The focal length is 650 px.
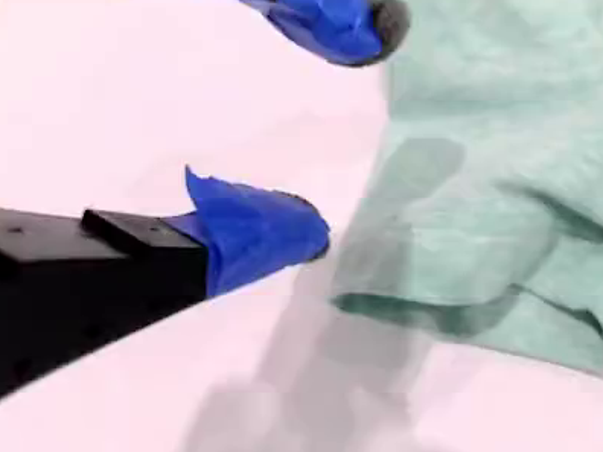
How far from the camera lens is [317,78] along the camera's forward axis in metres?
0.215

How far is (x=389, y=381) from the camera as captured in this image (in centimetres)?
16.7

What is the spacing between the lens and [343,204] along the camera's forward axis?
192 millimetres

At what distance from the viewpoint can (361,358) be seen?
175mm

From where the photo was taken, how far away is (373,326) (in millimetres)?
174

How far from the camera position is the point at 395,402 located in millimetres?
164

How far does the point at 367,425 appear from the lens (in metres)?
0.168

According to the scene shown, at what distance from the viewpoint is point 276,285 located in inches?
8.08

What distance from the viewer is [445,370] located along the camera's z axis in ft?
0.511
